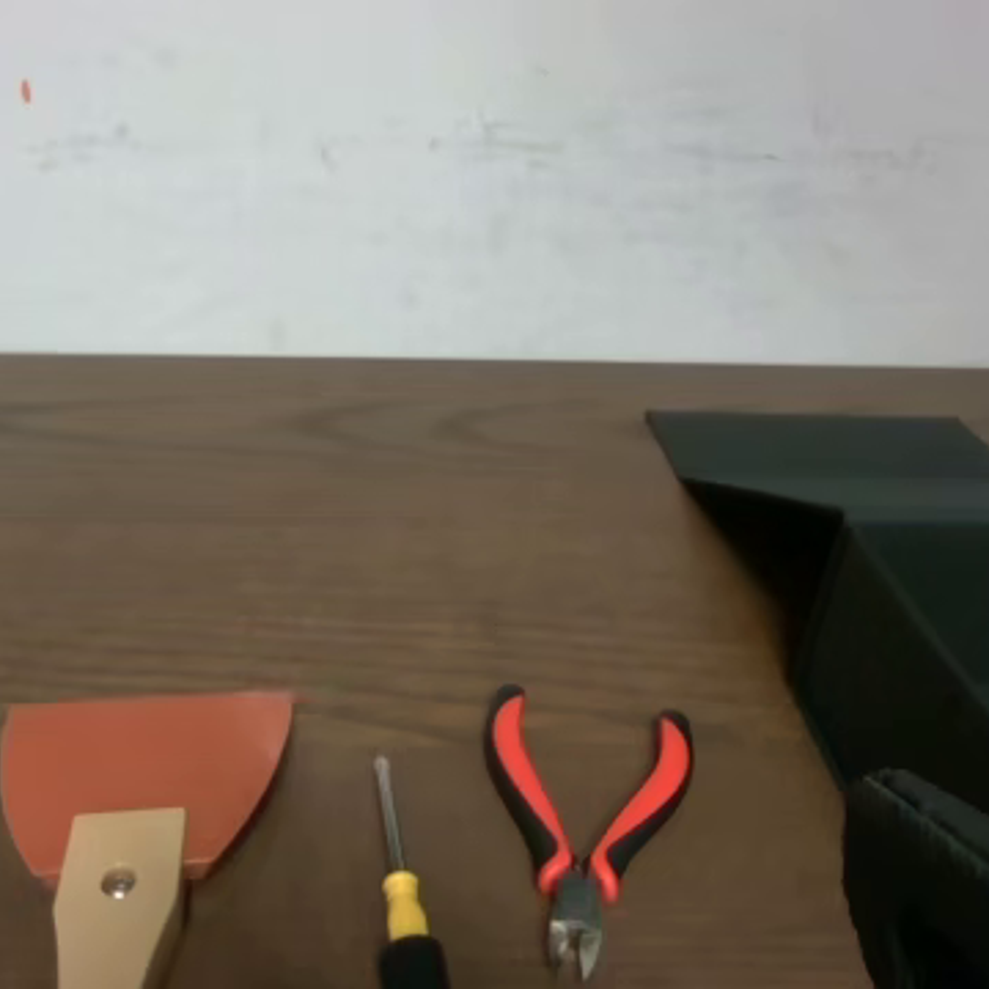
Along the gripper frame's vertical axis, how far is the wooden handle from where the gripper points? Reply in plain English.
Answer:
On the wrist cam picture, the wooden handle is away from where the fingers aim, vertically, by 14.2cm down.
The wooden handle, left or right of the fingertips, and how much? Reply in plain English.
Answer:
The lateral move that lines the hand up with the wooden handle is 8.5cm to the left.
Does the TCP fall short of the wooden handle after 5cm along its heading?
Answer:
yes
